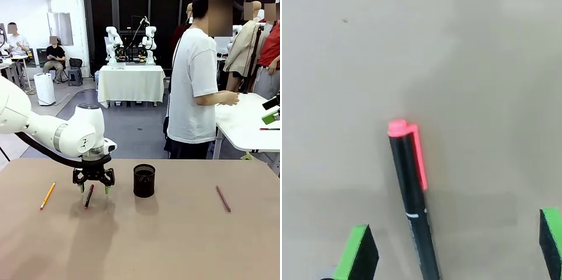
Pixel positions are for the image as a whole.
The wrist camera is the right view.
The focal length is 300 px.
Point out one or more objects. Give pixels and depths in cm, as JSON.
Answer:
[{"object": "pink cap", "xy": [417, 212], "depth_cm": 15.3}]

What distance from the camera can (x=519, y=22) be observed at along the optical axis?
0.409 feet

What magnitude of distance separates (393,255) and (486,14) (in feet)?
0.48

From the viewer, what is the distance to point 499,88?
0.449 ft

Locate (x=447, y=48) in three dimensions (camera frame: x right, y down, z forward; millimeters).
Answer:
(11, -42, 134)

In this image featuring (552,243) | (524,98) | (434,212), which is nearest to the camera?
(552,243)

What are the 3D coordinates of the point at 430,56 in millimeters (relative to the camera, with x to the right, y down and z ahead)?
(4, -38, 136)

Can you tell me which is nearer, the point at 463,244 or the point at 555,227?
the point at 555,227

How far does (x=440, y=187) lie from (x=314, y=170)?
0.236ft

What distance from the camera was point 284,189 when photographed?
17.5 centimetres

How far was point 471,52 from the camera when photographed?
0.436 ft

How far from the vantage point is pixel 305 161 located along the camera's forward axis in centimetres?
16.5

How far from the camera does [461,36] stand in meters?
0.13

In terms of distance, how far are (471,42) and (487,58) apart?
0.01 meters

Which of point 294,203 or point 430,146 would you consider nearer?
point 430,146

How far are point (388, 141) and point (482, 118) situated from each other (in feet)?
0.16

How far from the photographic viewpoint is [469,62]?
13.5 centimetres

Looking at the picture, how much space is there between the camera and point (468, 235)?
0.17 m
